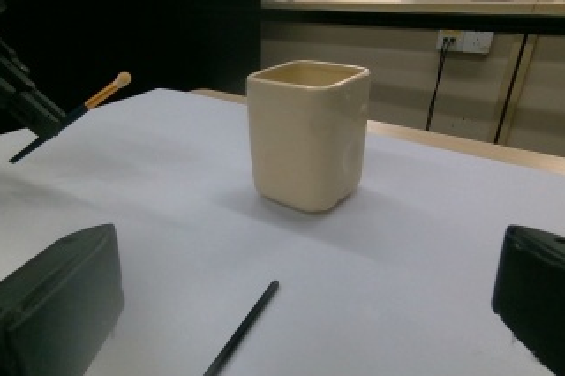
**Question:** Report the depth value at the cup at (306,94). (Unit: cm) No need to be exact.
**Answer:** 27 cm.

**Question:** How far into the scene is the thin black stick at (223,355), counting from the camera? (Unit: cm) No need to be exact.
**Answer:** 21 cm.

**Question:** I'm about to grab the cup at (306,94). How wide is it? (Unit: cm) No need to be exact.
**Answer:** 10 cm.

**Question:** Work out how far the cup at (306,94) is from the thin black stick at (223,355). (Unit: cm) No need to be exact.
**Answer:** 18 cm.

